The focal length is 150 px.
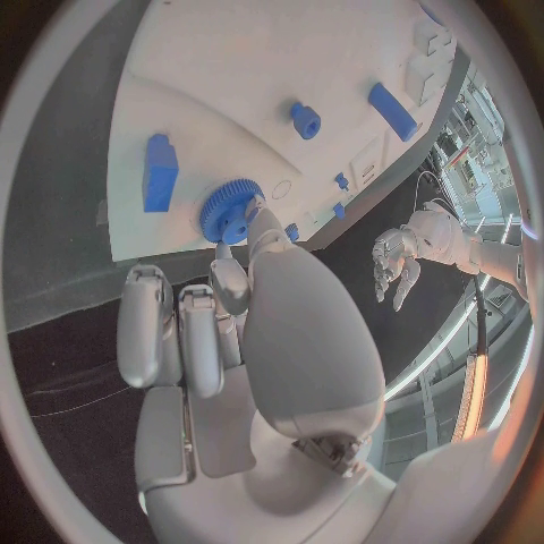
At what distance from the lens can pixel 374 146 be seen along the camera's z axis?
151 mm

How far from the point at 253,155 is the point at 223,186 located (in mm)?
29

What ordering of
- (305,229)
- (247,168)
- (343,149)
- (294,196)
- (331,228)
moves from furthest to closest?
1. (331,228)
2. (305,229)
3. (294,196)
4. (343,149)
5. (247,168)

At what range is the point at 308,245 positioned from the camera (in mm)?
483

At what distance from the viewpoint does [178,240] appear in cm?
13.1

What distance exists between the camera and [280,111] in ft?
0.230

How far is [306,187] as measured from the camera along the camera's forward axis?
0.177 meters

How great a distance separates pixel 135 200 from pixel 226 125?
0.066 m

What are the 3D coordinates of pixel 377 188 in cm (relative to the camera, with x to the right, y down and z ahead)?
(32.3, -19.3, 34.9)

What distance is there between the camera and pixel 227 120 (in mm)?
67

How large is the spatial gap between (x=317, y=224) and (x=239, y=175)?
0.916ft

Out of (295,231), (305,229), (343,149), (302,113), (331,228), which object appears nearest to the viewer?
(302,113)

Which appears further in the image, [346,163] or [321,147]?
[346,163]

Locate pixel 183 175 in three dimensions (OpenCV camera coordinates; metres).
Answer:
(-0.052, -0.049, 0.080)

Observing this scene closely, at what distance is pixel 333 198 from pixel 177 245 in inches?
10.30

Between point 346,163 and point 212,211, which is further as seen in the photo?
point 346,163

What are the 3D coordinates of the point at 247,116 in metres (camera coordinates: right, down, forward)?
(-0.010, -0.066, 0.064)

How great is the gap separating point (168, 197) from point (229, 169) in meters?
0.053

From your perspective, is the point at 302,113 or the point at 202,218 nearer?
the point at 302,113

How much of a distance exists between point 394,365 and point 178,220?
1549 mm

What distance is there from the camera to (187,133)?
0.200 feet

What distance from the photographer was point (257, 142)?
0.091m

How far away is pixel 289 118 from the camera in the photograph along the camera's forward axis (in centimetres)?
7.7
